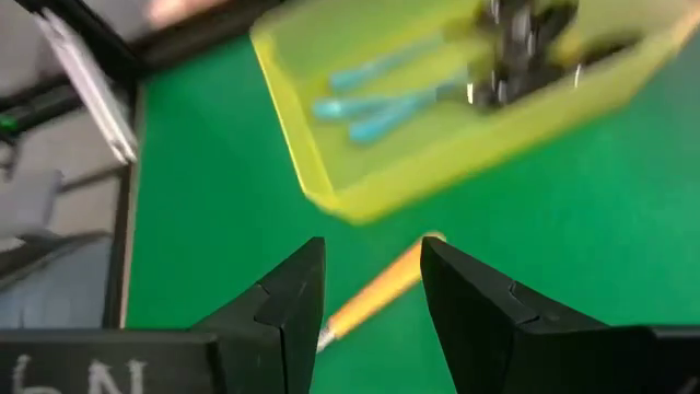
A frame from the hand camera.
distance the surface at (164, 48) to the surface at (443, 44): 12.6 in
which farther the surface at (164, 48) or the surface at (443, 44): the surface at (164, 48)
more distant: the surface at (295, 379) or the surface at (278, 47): the surface at (278, 47)
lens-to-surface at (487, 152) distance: 9.5 in
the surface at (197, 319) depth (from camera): 11.0 in
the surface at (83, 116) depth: 17.3 in
